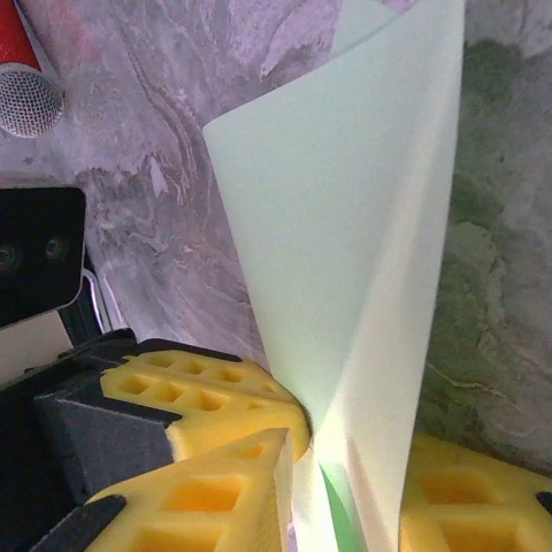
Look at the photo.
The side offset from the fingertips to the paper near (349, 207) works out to 0.4 cm to the right.
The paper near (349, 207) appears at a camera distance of 9.0 cm.
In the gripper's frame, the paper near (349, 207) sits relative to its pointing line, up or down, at 4.6 cm up.
